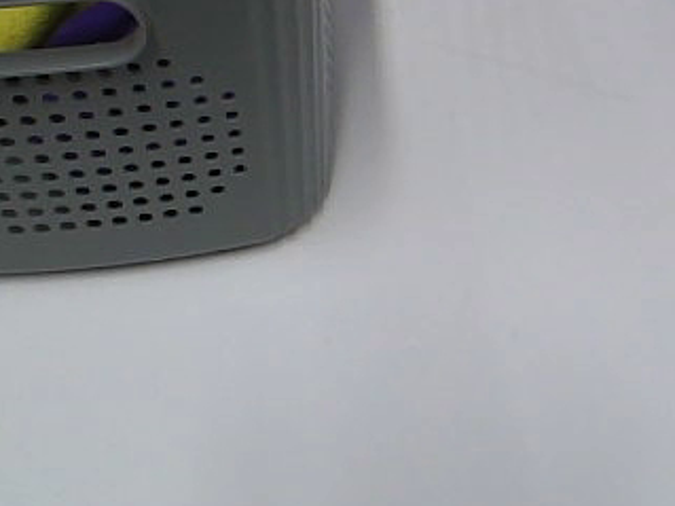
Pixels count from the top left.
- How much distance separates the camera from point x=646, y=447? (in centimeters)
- approximately 37.8 cm
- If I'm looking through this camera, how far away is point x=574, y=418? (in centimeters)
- approximately 38.7 cm
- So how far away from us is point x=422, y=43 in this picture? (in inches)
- approximately 20.4 in
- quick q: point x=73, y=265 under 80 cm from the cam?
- yes
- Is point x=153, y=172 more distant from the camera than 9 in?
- yes
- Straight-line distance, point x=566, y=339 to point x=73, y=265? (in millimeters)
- approximately 201 mm
